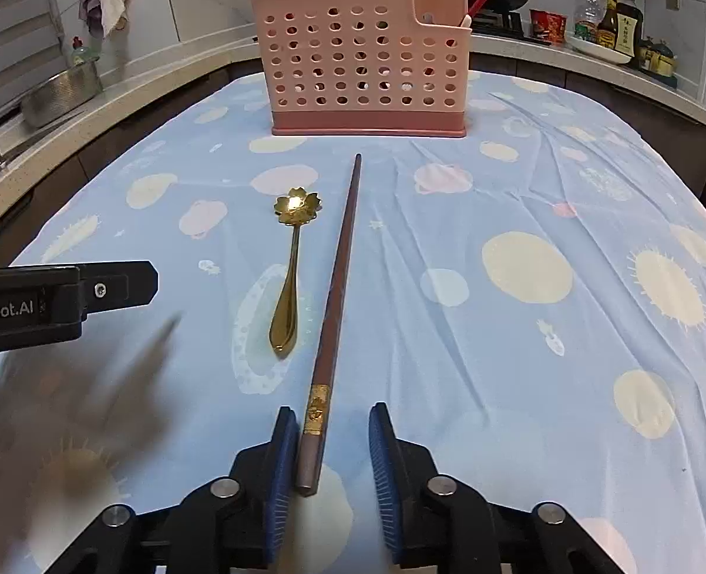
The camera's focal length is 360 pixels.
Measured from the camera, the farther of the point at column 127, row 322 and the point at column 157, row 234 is the point at column 157, row 234.
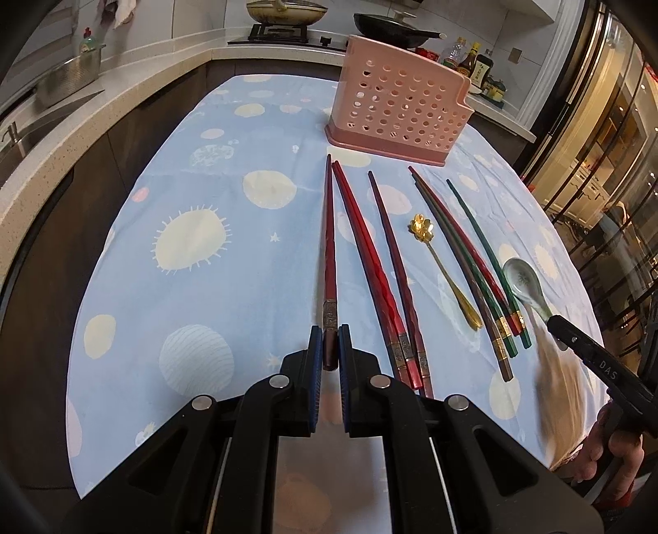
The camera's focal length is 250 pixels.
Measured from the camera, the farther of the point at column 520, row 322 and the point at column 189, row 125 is the point at column 189, row 125.
